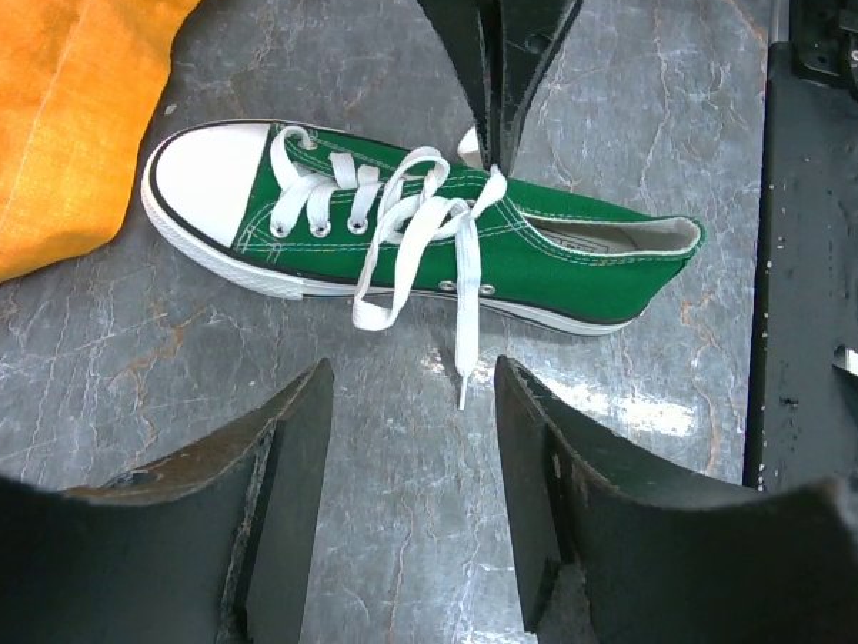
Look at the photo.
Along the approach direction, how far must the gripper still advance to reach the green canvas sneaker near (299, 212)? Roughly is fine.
11 cm ahead.

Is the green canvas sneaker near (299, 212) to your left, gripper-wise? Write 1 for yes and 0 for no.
1

